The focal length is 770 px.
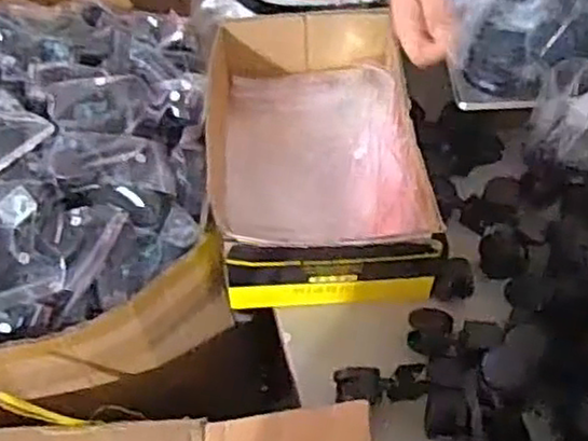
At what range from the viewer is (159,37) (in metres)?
0.975

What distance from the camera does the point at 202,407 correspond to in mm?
996

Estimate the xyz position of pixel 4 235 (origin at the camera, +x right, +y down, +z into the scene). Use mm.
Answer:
(-271, 16, 733)

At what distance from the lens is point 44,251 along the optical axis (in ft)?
2.436

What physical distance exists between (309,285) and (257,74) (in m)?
0.319

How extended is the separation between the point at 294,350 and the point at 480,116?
0.353m

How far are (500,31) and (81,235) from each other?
0.513 meters

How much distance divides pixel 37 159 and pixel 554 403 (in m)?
0.551

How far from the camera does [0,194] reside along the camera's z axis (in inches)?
30.01

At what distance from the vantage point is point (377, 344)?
0.731 metres

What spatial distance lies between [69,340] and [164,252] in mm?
128

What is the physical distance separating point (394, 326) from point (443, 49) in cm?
26.3

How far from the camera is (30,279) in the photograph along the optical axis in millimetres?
734

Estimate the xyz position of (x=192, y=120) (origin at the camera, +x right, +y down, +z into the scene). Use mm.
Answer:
(-111, -109, 860)

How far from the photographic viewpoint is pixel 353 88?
94.0cm

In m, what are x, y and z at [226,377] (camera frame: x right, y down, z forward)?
(-0.088, 0.208, 1.001)

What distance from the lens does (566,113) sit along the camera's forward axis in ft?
2.723

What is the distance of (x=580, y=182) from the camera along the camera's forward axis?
0.821m
